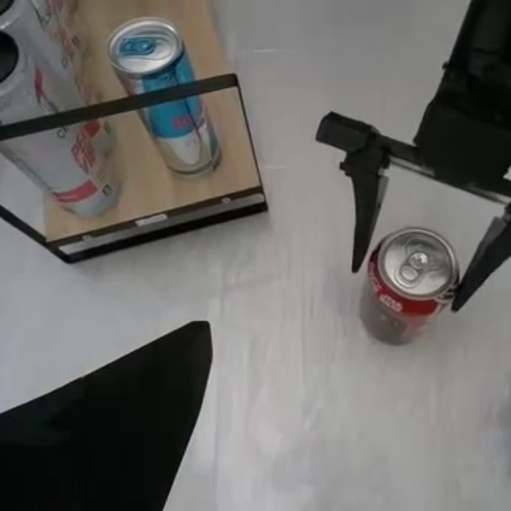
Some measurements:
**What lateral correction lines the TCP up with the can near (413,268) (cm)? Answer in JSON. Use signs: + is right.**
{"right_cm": 5.0}

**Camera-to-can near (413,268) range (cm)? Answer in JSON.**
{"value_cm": 31.3}

